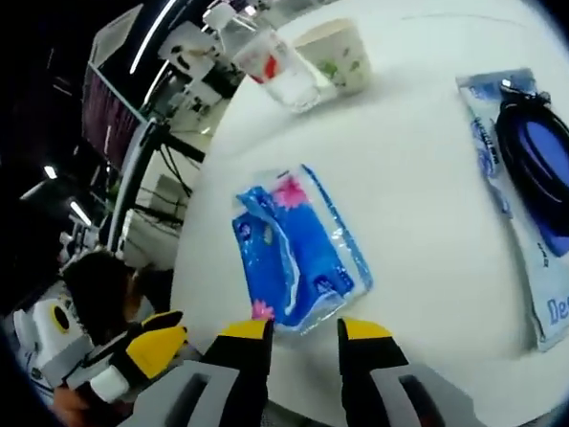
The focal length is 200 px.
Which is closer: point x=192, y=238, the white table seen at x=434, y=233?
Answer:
The white table seen at x=434, y=233.
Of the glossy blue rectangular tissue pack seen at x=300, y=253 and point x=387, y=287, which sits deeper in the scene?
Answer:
The glossy blue rectangular tissue pack seen at x=300, y=253.
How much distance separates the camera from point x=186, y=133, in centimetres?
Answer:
374.0 centimetres.
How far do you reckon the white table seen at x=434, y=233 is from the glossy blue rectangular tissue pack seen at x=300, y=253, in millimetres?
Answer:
100 millimetres.
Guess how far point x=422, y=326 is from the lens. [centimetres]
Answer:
8.9 centimetres.
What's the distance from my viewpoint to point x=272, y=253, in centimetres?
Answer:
18.2 centimetres.
